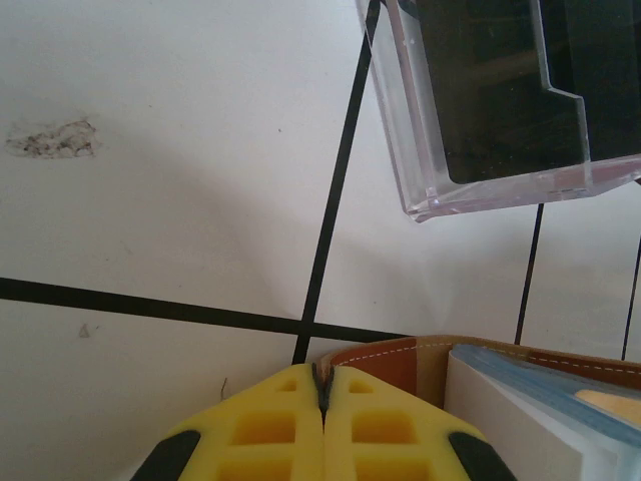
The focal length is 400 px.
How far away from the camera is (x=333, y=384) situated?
81 millimetres

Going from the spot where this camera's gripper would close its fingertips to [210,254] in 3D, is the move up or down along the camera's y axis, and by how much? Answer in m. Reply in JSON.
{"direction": "up", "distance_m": 0.032}

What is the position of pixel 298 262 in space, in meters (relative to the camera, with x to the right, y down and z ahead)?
(-0.005, 0.005, 0.106)

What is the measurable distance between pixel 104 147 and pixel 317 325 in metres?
0.07

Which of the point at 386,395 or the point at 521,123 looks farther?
the point at 521,123

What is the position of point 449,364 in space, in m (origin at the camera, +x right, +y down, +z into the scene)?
(0.043, 0.040, 0.130)

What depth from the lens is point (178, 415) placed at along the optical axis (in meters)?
0.09

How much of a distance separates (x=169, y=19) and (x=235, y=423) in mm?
84

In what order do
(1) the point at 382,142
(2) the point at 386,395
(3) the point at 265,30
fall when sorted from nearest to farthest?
(2) the point at 386,395, (3) the point at 265,30, (1) the point at 382,142

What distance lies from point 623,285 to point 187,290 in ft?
0.73

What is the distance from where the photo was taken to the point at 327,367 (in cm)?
10.2

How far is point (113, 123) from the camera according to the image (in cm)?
8.2

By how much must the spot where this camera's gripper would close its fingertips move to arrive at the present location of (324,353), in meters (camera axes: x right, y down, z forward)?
(0.000, -0.003, 0.018)

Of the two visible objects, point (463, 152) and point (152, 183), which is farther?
point (463, 152)

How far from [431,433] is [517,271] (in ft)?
0.38

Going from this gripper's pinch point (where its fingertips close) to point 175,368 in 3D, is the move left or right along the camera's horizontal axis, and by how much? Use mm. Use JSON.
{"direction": "left", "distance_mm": 34}

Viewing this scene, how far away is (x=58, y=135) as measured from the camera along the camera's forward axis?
3.04 inches

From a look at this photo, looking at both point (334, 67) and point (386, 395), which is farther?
point (334, 67)

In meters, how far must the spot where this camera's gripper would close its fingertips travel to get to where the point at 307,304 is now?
0.02

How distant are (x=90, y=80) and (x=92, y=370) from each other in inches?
2.35

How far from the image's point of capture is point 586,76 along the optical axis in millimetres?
93

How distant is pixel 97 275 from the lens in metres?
0.08

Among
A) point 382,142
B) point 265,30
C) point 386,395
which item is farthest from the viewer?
point 382,142

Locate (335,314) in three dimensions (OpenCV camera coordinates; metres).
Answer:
(0.005, 0.020, 0.113)

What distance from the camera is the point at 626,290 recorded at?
0.21m

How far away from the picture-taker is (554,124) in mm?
95

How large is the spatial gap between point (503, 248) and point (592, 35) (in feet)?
0.26
